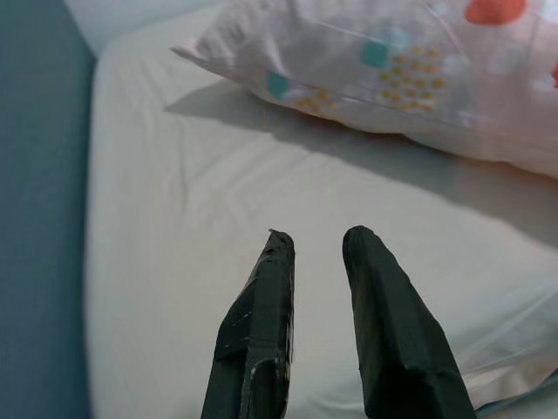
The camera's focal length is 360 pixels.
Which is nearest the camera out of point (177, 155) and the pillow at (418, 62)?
pillow at (418, 62)
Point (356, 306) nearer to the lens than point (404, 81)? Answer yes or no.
Yes
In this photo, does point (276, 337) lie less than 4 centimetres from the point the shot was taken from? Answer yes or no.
No
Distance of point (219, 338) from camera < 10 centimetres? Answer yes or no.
Yes
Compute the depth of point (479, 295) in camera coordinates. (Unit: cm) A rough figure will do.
28
